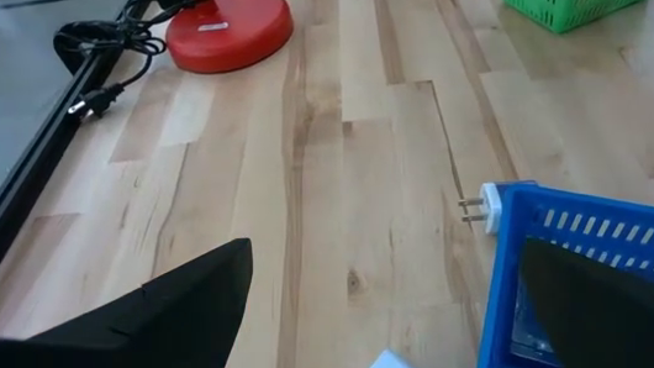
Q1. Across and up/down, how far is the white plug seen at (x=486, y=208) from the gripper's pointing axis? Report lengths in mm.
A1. 78 mm to the right, 50 mm down

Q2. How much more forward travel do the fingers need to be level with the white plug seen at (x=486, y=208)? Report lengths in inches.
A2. Roughly 5.7 in

